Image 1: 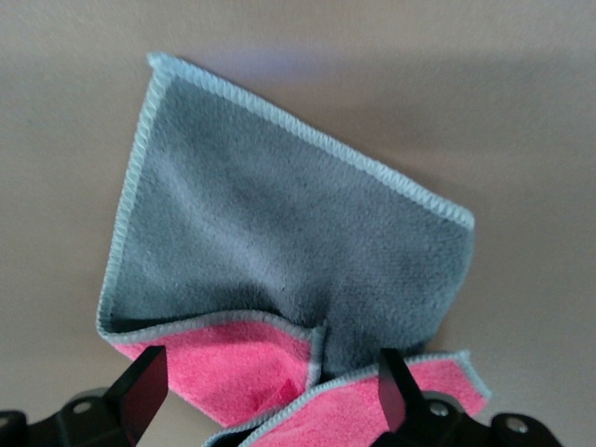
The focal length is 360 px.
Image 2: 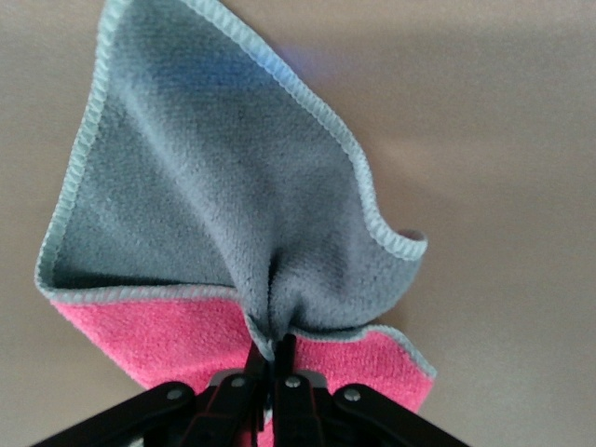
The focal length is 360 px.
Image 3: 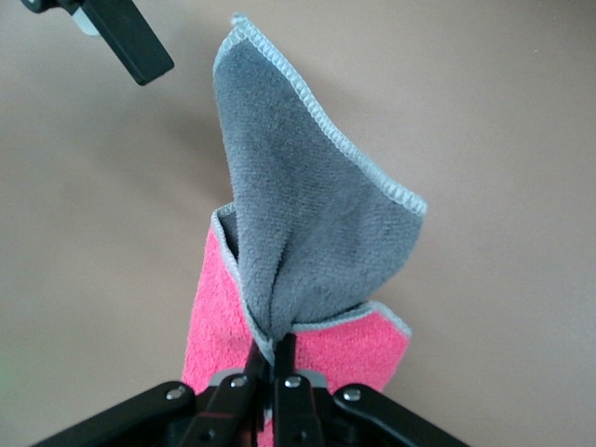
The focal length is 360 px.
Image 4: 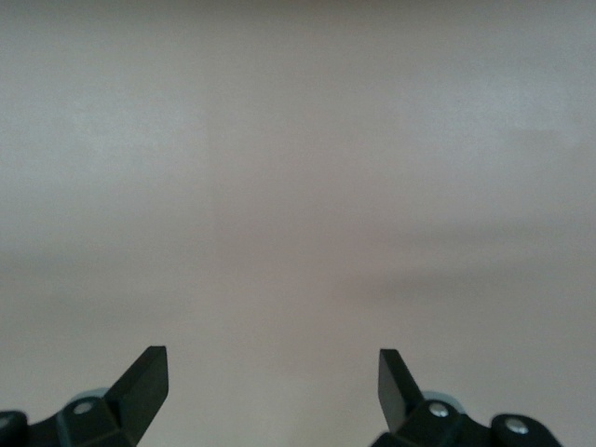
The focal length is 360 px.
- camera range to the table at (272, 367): 60.7 cm
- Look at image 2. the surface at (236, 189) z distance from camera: 12.7 cm
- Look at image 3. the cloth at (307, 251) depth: 15.3 cm
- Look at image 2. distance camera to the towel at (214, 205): 12.8 cm
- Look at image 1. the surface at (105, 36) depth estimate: 12.5 cm
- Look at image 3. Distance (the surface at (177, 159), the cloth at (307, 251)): 36.2 cm
